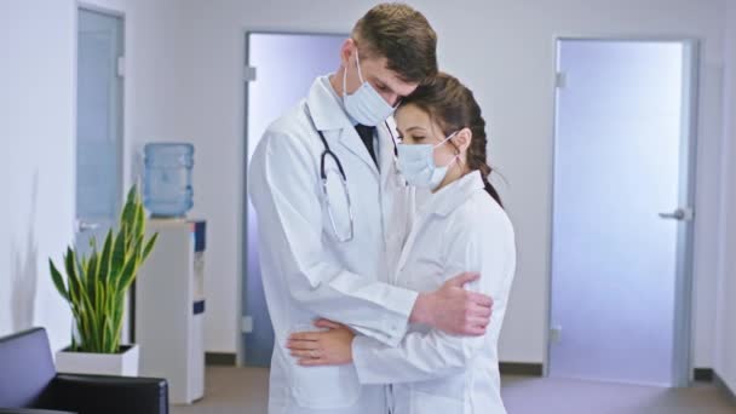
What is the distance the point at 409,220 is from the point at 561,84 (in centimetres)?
389

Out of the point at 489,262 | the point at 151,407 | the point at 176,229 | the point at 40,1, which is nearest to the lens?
the point at 489,262

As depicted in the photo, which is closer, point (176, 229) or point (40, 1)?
point (40, 1)

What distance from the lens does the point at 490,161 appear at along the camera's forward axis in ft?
19.7

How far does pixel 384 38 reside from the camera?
2062 mm

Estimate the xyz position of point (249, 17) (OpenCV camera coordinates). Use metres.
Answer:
(-0.65, -1.04, 6.01)

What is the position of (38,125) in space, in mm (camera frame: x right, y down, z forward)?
(-1252, -310, 4145)

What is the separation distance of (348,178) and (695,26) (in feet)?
14.0

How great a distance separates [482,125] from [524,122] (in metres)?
3.80

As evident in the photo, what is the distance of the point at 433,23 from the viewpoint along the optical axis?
6.02m

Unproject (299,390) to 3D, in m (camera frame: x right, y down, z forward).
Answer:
(-0.13, 0.35, 2.10)

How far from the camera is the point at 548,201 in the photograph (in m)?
6.05

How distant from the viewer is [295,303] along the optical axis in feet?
6.84

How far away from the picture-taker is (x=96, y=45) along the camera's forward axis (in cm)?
488

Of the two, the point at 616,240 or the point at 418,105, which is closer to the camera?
the point at 418,105

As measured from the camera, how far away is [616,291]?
20.0 ft

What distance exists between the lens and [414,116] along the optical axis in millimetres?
2211

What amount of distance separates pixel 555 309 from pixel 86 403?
131 inches

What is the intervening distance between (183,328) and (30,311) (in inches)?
44.8

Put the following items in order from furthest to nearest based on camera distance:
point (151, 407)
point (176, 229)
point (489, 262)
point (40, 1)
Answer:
point (176, 229) > point (40, 1) > point (151, 407) > point (489, 262)

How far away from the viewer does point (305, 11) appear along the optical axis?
601cm

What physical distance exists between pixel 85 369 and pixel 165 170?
1.57 meters

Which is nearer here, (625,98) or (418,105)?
(418,105)
